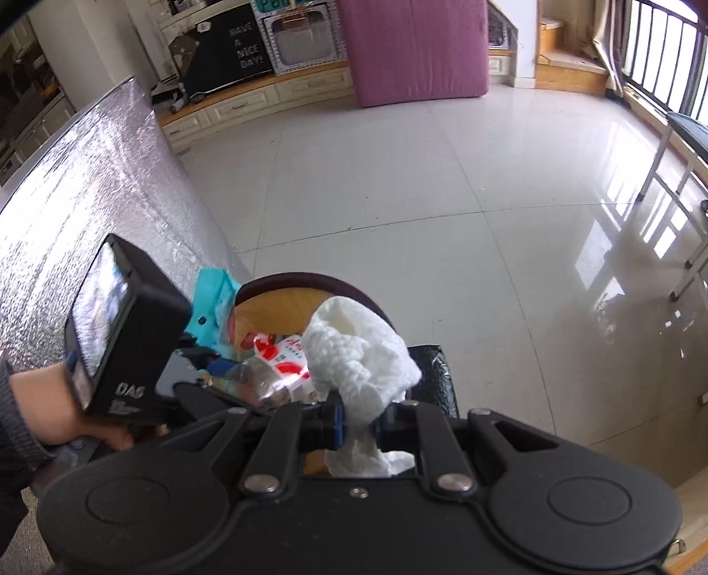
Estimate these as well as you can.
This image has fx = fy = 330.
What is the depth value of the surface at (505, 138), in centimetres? 124.5
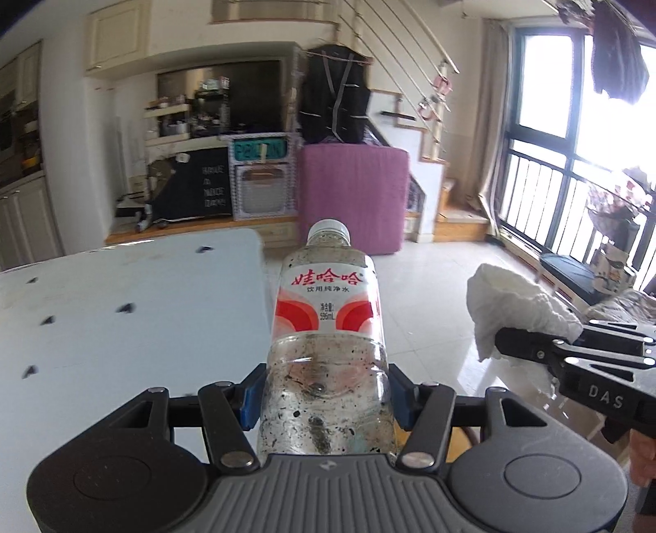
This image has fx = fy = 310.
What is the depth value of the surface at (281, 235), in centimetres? 210.6
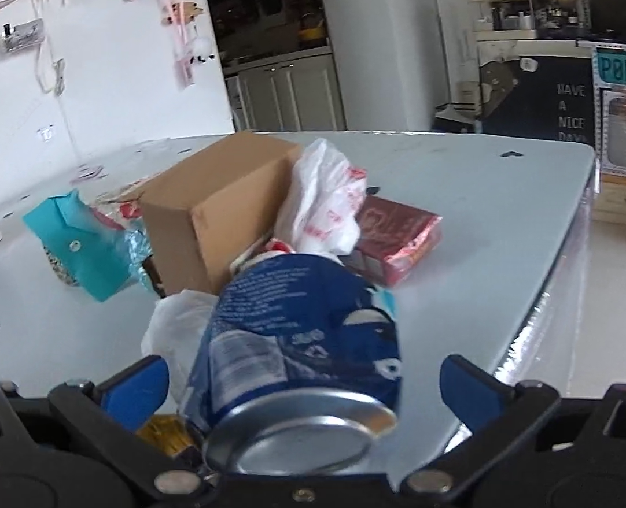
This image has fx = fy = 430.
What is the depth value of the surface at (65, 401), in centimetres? 7.5
